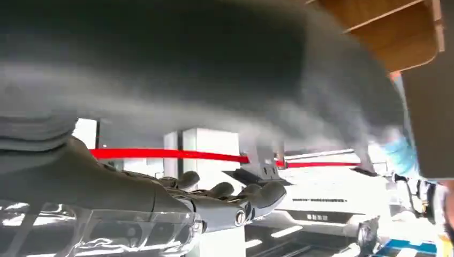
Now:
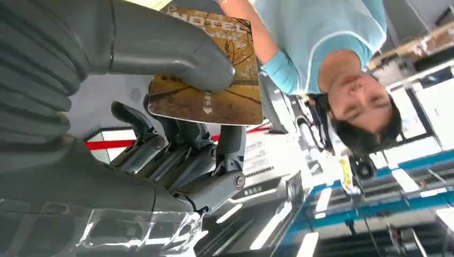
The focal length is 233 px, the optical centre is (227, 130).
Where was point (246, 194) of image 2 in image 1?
[308, 218]
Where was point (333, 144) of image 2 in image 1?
[435, 215]
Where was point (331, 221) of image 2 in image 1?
out of view
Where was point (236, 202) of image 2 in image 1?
[296, 223]
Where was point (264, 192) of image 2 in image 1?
[329, 223]
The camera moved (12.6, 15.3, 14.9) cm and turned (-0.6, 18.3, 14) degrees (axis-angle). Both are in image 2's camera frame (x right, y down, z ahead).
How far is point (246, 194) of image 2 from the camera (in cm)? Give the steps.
Same point in image 1: (308, 218)
Lens distortion: small
Corrected for the turn = (308, 218) rotated by (0.6, -18.3, -14) degrees = (248, 197)
Parallax in y = 197 − 194 = 3 px, too small to triangulate
Depth by eye ≈ 757.3 cm
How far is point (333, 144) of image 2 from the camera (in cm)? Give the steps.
Same point in image 1: (435, 215)
Lens distortion: small
Corrected for the turn = (435, 215) rotated by (0.6, -18.3, -14) degrees = (339, 162)
Parallax in y = 162 − 144 = 18 px
Pixels from centre = 162 − 130 = 32 px
Depth = (focal length × move down − pixels from centre × move ahead) / parallax = (233 × 15.3 − 32 × 14.9) / 18 = (3564.9 − 476.8) / 18 = 3088.1 / 18 = 171.6 cm
